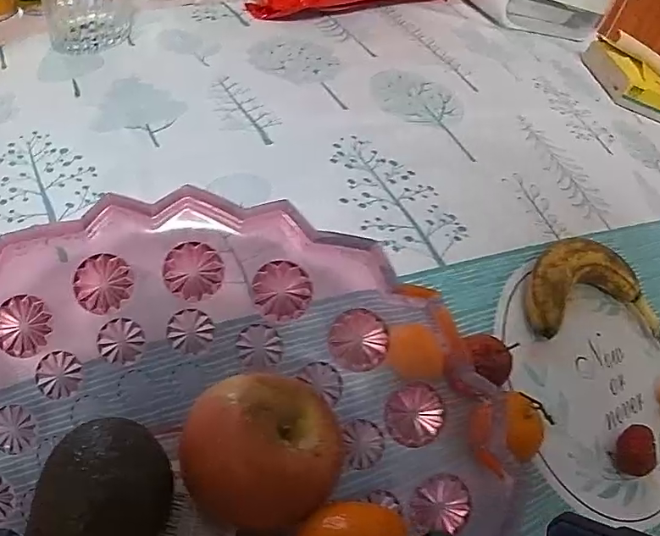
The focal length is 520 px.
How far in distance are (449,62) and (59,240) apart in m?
0.461

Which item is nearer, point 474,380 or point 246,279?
point 474,380

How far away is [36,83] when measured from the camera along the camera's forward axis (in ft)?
1.257

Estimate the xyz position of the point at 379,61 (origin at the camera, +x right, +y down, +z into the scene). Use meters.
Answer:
(0.058, -0.209, 0.496)

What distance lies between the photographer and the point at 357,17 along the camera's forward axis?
0.554 metres

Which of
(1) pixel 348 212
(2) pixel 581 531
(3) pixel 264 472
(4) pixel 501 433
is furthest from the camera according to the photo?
(1) pixel 348 212

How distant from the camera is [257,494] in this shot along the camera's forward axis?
177 mm

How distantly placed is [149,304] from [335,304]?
0.089 m

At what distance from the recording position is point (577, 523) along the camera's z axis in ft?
0.472

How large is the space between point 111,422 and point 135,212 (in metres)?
0.097

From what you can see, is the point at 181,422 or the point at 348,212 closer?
the point at 181,422

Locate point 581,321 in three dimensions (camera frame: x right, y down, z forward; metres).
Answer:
(0.188, 0.028, 0.355)

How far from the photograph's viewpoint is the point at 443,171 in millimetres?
408

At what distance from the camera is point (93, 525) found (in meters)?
0.158

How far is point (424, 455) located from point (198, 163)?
242mm

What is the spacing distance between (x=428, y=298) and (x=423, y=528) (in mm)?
100

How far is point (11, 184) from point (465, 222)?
322 millimetres

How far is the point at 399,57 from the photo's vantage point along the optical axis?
1.676 ft

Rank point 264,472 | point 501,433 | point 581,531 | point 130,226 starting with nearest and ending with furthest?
point 581,531 → point 264,472 → point 501,433 → point 130,226

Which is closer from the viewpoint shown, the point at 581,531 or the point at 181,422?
the point at 581,531

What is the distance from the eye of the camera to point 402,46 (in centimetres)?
52.8

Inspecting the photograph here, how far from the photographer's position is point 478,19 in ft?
2.129

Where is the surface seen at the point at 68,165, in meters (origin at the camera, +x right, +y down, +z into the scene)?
(-0.176, -0.080, 0.329)
